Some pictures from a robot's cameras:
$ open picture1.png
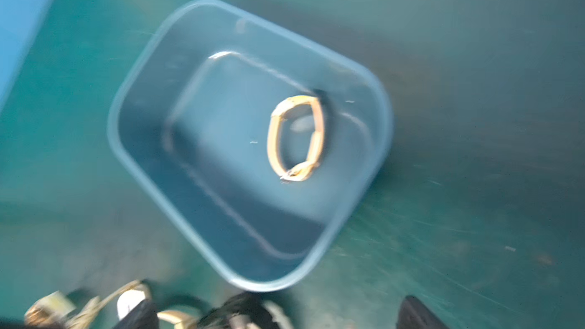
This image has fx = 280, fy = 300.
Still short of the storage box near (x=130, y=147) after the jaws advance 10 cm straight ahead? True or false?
true
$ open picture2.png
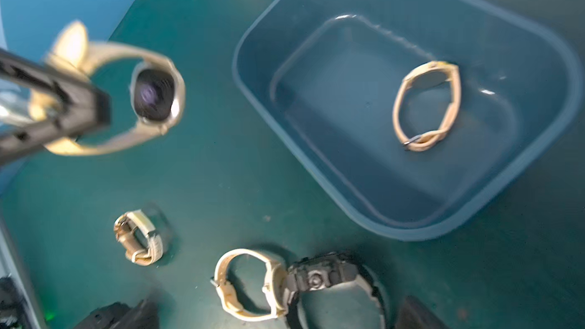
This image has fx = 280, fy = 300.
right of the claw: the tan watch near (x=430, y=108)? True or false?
true
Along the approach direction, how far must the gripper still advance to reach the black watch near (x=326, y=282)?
Looks like 7.9 cm.
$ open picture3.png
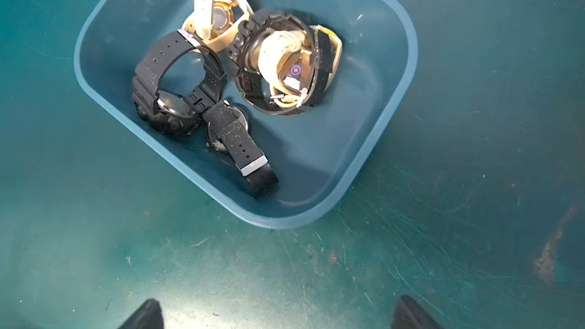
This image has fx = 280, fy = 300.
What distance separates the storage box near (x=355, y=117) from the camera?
23.4 cm or so.
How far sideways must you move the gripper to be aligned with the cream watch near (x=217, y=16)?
5.1 cm to the left, approximately.
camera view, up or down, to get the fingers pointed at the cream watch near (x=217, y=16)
I'd say up.
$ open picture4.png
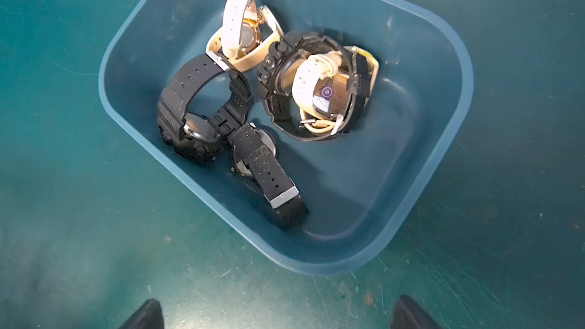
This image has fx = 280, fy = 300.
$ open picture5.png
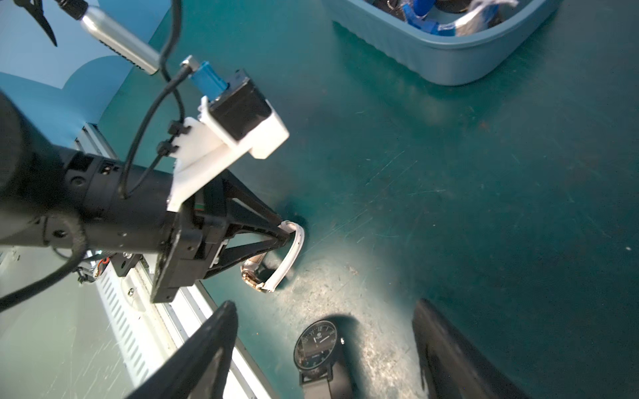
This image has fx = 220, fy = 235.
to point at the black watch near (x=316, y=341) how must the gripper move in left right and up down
Approximately 0.7 cm to the left and 9.0 cm down.
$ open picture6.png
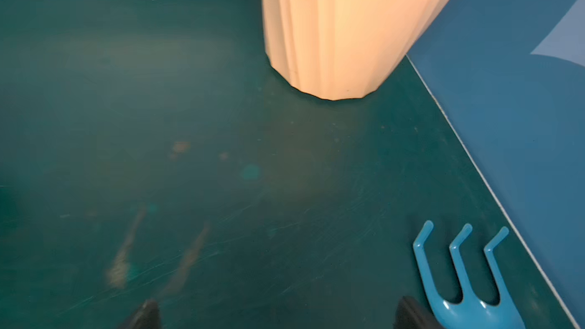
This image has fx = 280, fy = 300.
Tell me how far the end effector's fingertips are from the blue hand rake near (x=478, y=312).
21.1 cm away.
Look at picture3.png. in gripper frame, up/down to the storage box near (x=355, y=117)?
Approximately 1.5 cm up.
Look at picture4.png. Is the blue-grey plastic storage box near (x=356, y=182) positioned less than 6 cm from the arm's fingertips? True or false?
false
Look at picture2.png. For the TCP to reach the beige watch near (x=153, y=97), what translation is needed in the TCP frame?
That's 6.2 cm to the left, 5.3 cm up and 7.4 cm forward.
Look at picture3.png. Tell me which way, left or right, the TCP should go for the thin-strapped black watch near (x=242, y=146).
Easy: left.
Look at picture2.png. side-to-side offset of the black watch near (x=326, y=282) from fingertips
3.4 cm to the right, more or less.
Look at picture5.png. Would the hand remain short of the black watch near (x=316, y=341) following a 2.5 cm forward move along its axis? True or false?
true
